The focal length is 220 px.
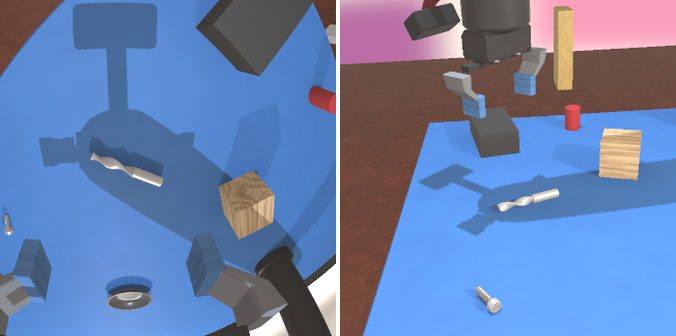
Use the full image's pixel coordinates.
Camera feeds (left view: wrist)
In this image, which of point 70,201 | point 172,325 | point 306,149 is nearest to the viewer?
point 70,201

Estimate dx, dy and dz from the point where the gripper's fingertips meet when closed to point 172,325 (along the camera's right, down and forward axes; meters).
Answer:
(0.059, 0.384, 0.400)

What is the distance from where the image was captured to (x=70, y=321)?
39.8 centimetres

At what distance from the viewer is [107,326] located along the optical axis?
1.428 ft

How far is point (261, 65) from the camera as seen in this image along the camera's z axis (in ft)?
0.533

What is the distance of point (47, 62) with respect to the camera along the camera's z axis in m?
0.150

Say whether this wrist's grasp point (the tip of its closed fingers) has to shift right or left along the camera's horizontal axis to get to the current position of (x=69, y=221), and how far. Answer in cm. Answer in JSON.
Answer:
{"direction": "left", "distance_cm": 9.3}

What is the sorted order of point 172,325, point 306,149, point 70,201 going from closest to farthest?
point 70,201 → point 306,149 → point 172,325

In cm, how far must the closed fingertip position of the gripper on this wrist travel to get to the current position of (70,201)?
15.0

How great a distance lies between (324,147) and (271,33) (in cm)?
21.7

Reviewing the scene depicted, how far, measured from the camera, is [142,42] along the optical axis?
0.164m

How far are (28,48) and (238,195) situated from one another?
256 millimetres

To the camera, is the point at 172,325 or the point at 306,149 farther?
the point at 172,325

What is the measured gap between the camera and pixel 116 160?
0.208 m

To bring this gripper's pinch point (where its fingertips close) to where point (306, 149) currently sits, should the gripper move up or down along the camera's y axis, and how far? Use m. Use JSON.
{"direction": "up", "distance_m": 0.069}

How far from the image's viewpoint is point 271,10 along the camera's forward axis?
140mm

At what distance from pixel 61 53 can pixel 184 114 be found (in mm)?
125

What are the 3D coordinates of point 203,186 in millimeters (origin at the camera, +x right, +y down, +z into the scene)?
(42, 21, 257)

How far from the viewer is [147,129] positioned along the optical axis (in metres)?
0.205

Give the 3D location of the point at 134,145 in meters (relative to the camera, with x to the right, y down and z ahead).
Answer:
(-0.033, -0.022, 0.210)

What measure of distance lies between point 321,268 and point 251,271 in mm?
1211

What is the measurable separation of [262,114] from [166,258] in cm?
23.8

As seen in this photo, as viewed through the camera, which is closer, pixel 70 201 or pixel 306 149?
pixel 70 201

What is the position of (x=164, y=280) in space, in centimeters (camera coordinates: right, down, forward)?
(0.1, 19.4, 35.0)

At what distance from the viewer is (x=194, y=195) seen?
26.1cm

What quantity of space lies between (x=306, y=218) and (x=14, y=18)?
4.020ft
